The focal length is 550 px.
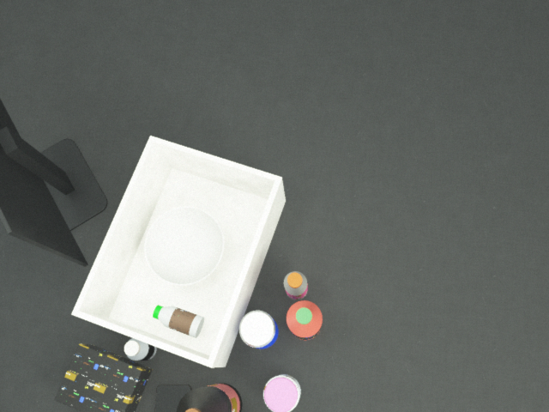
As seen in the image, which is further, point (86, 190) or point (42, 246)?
point (86, 190)

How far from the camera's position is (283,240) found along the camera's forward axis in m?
1.271

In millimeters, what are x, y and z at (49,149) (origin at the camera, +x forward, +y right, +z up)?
(1363, -559, 139)

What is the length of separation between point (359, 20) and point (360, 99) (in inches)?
8.83

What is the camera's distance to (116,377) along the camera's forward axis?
3.724 feet

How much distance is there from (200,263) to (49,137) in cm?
51.4

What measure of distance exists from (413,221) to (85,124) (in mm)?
843

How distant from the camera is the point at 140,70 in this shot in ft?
4.654

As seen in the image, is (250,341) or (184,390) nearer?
(250,341)

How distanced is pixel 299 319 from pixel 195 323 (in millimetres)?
283

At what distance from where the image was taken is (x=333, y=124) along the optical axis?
4.403ft

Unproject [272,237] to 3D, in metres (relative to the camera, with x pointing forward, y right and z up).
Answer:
(1.273, -0.005, -0.073)

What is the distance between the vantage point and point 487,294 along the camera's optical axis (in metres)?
1.207

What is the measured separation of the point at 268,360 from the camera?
3.936 ft

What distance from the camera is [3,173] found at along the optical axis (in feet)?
3.253

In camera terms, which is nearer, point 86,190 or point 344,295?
point 344,295

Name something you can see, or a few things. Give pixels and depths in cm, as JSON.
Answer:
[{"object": "monitor", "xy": [33, 197], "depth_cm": 107.2}]

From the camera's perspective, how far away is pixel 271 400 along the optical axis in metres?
1.039
